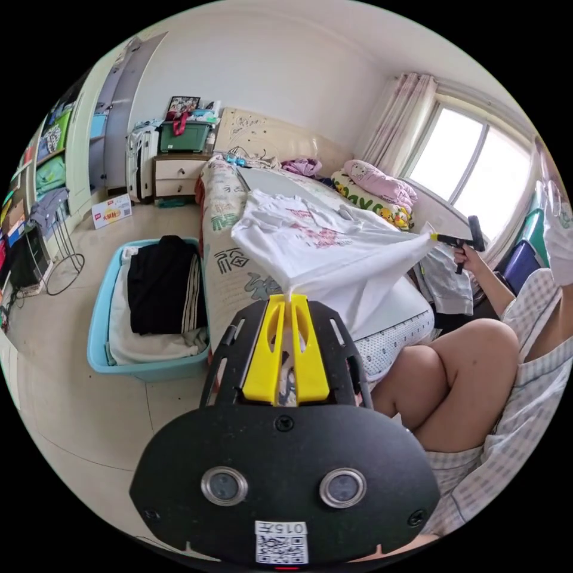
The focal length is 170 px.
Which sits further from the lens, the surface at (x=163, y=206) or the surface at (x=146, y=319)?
the surface at (x=163, y=206)
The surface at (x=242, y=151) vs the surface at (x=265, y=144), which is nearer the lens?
the surface at (x=242, y=151)
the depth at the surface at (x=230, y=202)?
about 639 mm
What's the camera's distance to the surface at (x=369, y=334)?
about 301 mm
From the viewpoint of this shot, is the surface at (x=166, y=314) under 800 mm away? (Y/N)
Y
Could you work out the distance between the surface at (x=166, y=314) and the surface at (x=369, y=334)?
about 582 mm
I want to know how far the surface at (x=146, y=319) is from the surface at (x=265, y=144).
about 2467 mm
